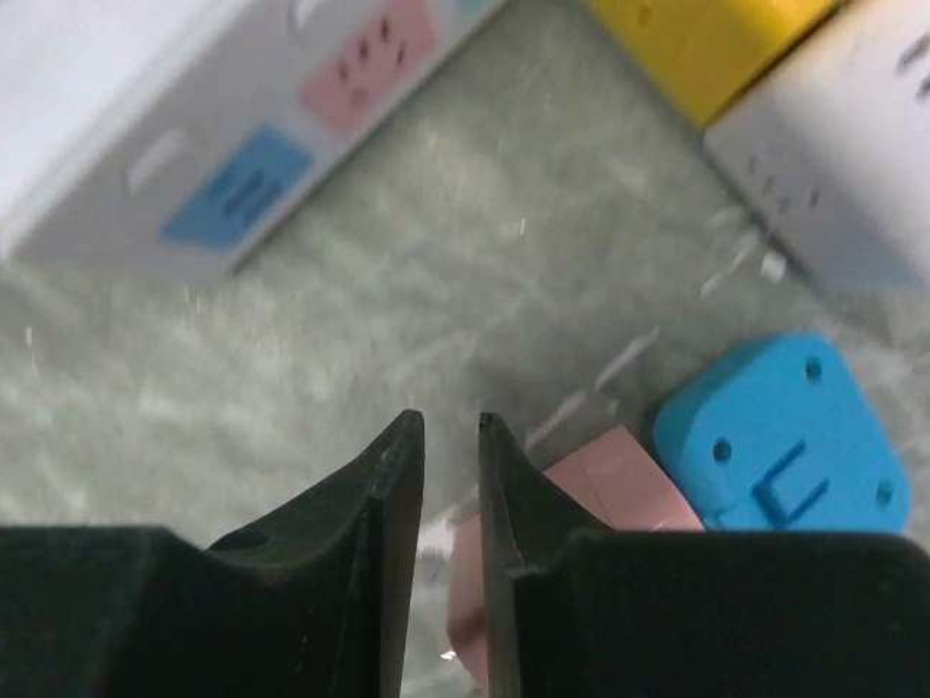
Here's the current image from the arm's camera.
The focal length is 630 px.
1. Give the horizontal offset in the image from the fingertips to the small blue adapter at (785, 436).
8.4 cm right.
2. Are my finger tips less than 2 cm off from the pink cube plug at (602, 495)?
Nope.
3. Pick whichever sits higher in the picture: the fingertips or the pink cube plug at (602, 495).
The fingertips.
